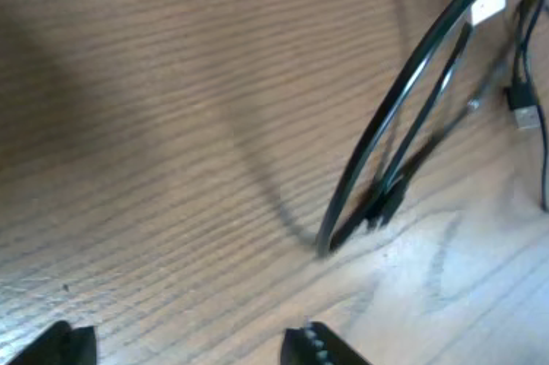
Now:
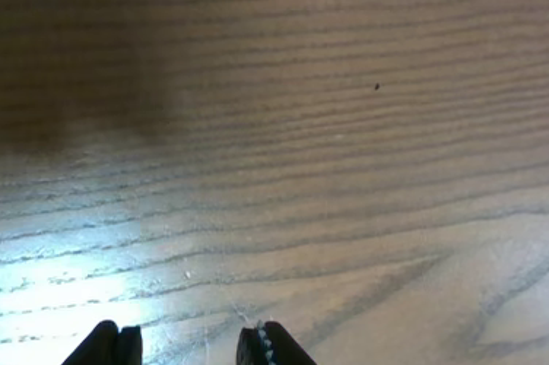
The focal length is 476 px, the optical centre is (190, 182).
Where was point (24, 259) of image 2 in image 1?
out of view
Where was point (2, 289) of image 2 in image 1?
out of view
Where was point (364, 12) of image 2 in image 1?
out of view
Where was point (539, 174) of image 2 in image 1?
[275, 292]
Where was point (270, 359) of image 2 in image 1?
on the gripper
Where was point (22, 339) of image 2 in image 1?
out of view
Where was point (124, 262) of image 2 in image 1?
out of view
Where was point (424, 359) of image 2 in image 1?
out of view
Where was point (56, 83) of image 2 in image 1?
out of view
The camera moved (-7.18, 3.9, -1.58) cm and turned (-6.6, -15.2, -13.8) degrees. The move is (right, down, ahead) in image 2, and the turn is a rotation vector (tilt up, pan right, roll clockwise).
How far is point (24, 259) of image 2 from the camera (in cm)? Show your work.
Match in image 1: out of view, so can't triangulate
Depth by eye ≈ 13.9 cm
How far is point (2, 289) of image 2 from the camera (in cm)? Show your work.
Match in image 1: out of view, so can't triangulate
Depth by eye ≈ 13.9 cm
